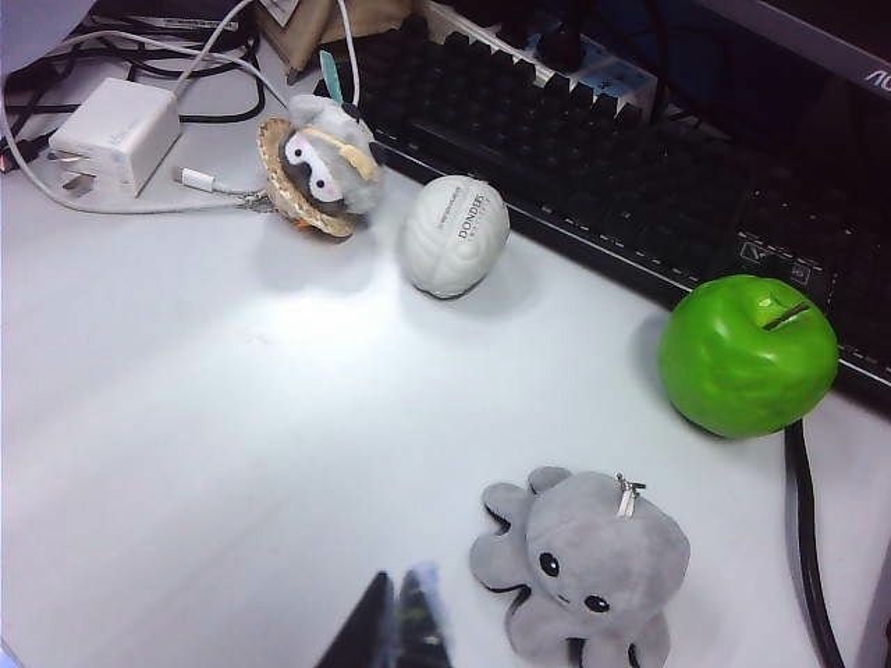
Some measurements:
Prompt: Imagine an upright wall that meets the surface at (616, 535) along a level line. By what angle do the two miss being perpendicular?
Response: Approx. 26°

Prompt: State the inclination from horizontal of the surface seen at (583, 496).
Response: Approx. 38°

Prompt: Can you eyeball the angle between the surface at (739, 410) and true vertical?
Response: Approx. 3°

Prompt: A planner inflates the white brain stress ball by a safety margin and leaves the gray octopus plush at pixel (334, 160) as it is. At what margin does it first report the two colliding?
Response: Approx. 2.1 centimetres

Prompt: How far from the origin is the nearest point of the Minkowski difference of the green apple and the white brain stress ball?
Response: Approx. 9.6 centimetres

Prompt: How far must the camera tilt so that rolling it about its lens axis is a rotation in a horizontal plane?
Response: Approx. 41°

